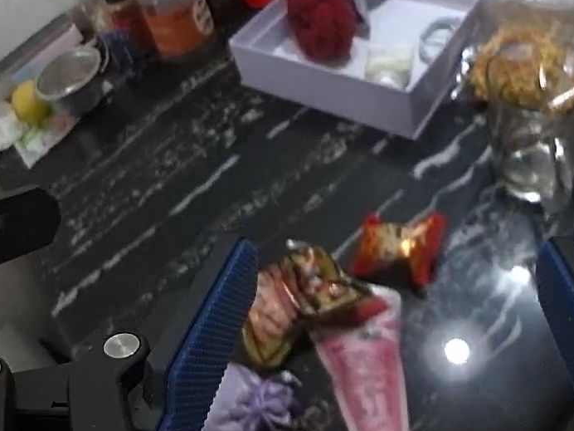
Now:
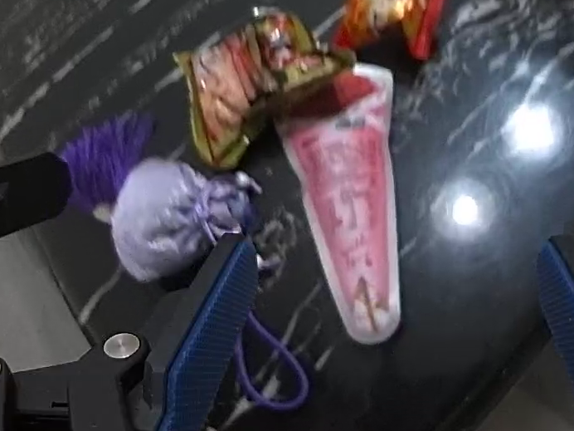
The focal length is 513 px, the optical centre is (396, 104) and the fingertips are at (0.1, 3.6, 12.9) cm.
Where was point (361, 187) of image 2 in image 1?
[381, 385]
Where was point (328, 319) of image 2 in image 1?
out of view
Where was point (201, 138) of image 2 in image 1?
[251, 343]
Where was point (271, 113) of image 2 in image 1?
[306, 326]
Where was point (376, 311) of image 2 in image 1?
out of view
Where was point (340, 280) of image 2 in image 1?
out of view
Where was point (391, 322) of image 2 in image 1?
out of view
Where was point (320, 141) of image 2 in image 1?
[346, 349]
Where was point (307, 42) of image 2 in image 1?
[333, 272]
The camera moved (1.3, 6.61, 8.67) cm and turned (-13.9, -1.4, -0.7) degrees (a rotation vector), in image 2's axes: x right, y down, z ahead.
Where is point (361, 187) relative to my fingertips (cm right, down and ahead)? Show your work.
In image 1: (381, 385)
Lens distortion: too large to triangulate
Depth by eye ~ 24.8 cm
Right of the camera = (x - centre x) * depth / focal length = (361 - 396) * 24.8 / 513 = -1.7 cm
Down from the camera = (y - centre y) * depth / focal length = (187 - 104) * 24.8 / 513 = 4.0 cm
Offset = (right, down, depth) - fingertips = (-1.7, 4.0, 24.8) - (0.1, 3.6, 12.9) = (-1.8, 0.4, 11.9) cm
If I closed now, would that point be between the fingertips? no
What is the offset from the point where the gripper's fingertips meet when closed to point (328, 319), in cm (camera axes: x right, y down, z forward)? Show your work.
In image 1: out of view, so can't triangulate
Depth by eye ~ 22.7 cm
Right of the camera ~ -3.2 cm
Down from the camera ~ 10.2 cm
Offset = (right, down, depth) - fingertips = (-3.2, 10.2, 22.7) - (0.1, 3.6, 12.9) = (-3.3, 6.6, 9.8) cm
If I closed now, would that point be between the fingertips? no
